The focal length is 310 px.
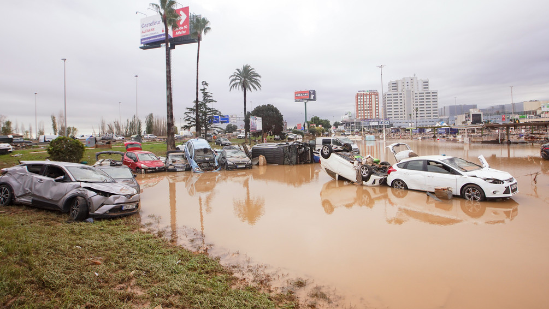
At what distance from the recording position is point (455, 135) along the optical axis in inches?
2363

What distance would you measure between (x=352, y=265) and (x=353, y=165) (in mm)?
8410

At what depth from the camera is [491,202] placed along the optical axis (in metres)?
9.13

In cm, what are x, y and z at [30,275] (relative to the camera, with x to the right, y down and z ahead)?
(-338, 169, 437)

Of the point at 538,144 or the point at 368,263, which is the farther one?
the point at 538,144

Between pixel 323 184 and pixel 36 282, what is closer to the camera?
pixel 36 282

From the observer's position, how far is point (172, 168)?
20.4m

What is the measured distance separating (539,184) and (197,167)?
17.8 metres

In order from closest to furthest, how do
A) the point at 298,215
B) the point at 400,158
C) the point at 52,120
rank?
the point at 298,215 < the point at 400,158 < the point at 52,120

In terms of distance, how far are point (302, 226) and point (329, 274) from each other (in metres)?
2.74

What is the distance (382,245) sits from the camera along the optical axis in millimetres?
6180

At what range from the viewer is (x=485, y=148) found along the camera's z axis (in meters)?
32.1

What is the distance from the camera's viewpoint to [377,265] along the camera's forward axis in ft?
17.4

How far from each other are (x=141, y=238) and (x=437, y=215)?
7329 millimetres

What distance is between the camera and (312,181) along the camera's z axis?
15.2 meters

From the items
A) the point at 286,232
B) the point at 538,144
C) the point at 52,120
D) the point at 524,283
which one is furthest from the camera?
the point at 52,120

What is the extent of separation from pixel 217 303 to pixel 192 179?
13.9 m

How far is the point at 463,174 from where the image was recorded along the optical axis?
31.4 ft

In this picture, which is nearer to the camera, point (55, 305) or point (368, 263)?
point (55, 305)

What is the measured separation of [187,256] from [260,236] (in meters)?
1.92

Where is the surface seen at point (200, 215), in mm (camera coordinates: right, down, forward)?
(-2183, 1830, 9204)

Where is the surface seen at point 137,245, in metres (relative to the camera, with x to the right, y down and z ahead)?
(-2.69, 1.79, 6.13)

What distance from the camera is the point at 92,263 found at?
5078 millimetres
